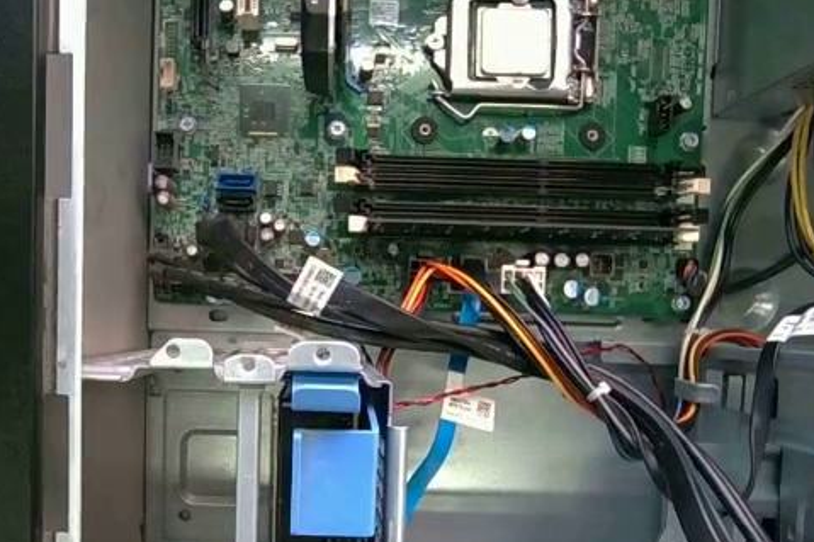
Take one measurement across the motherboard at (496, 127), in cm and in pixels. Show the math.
Actual span: about 24.2 cm
Opposite edges: (156, 122), (701, 131)
Span in the image = sqrt((701 - 156)^2 + (131 - 122)^2) = 545 px
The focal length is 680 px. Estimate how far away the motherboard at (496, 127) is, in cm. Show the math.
Depth = focal length * actual span / span in the image = 680 * 24.2 / 545 = 30.2 cm
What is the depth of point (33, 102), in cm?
14.2
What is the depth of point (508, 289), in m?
0.274
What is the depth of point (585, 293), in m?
0.293
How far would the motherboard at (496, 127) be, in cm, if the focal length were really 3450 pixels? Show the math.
Depth = focal length * actual span / span in the image = 3450 * 24.2 / 545 = 153.2 cm
